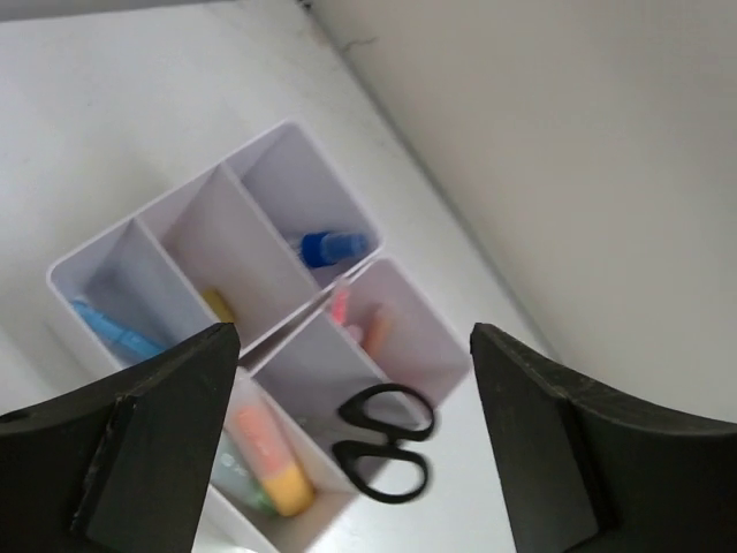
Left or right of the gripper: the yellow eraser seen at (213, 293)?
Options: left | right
left
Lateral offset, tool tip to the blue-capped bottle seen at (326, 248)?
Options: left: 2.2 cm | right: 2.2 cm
left: 2.2 cm
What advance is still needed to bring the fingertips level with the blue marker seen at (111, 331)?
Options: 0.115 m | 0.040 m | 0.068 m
0.068 m
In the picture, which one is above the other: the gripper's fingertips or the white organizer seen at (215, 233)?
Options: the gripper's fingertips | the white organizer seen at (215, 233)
the white organizer seen at (215, 233)
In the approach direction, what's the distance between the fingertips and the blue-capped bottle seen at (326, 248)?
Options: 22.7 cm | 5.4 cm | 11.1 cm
11.1 cm
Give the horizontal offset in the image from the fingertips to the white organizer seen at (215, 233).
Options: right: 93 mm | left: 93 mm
left: 93 mm
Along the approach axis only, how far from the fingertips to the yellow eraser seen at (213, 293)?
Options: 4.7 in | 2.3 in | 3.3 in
4.7 in
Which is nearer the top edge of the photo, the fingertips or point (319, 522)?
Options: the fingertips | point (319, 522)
the fingertips
